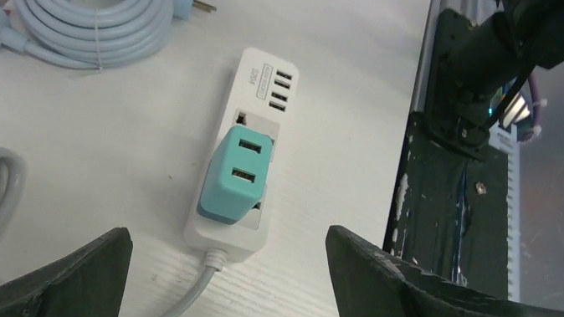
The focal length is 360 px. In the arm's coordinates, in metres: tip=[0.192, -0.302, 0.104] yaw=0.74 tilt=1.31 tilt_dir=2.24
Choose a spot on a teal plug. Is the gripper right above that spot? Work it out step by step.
Teal plug: at (236, 176)
Going straight down, the gripper lands at: (192, 275)
Gap right in the image ~ 0.008 m
Gap up in the image ~ 0.036 m
Image right, in the arm's axes = (cos(yaw), sin(yaw)) = (cos(0.74), sin(0.74)) = (0.738, 0.674)
Image up, in the arm's axes = (-sin(yaw), cos(yaw)) = (-0.674, 0.738)
Move = gap right * image right + gap up * image up = 0.008 * (0.738, 0.674) + 0.036 * (-0.674, 0.738) = (-0.018, 0.032) m
Goal = tip + move = (0.192, -0.302) + (-0.018, 0.032) = (0.174, -0.270) m
Distance to move = sqrt((-0.018)**2 + 0.032**2) = 0.037 m
Lined up (within 0.02 m)? 0.037 >= 0.02, so no
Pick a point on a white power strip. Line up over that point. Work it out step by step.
White power strip: at (263, 93)
Going straight down, the gripper lands at: (192, 275)
Gap right in the image ~ 0.042 m
Gap up in the image ~ 0.128 m
Image right, in the arm's axes = (cos(yaw), sin(yaw)) = (cos(0.74), sin(0.74)) = (0.738, 0.674)
Image up, in the arm's axes = (-sin(yaw), cos(yaw)) = (-0.674, 0.738)
Move = gap right * image right + gap up * image up = 0.042 * (0.738, 0.674) + 0.128 * (-0.674, 0.738) = (-0.055, 0.123) m
Goal = tip + move = (0.192, -0.302) + (-0.055, 0.123) = (0.137, -0.179) m
Distance to move = sqrt((-0.055)**2 + 0.123**2) = 0.135 m
Lined up already (within 0.02 m)? 0.135 >= 0.02, so no
